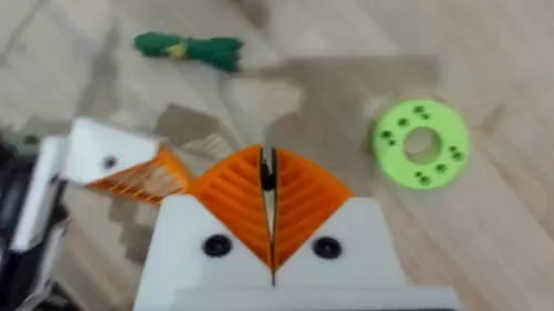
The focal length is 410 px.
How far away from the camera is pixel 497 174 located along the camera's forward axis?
0.416m

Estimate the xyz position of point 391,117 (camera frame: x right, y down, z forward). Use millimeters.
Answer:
(108, -37, 388)

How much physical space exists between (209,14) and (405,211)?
0.282 meters

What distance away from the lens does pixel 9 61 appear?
40.9 cm

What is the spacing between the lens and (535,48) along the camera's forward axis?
39.1 centimetres

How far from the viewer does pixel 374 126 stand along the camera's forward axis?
1.344 ft

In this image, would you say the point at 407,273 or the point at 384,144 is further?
the point at 407,273

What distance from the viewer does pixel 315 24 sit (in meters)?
0.392

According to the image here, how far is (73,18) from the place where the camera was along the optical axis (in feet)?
1.303

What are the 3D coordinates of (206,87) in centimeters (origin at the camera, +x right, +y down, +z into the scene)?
(-7.2, -7.0, 40.8)

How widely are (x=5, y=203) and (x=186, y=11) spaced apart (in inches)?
9.62

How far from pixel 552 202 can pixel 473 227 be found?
80 millimetres

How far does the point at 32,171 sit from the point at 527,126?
0.426 metres

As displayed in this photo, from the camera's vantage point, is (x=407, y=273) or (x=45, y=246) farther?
(x=407, y=273)

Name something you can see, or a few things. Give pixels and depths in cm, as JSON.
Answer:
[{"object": "vegetable", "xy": [189, 46], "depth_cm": 37.9}]

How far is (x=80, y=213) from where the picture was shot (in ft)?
1.451

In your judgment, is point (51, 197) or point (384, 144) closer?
point (51, 197)

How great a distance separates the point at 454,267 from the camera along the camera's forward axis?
0.438 meters
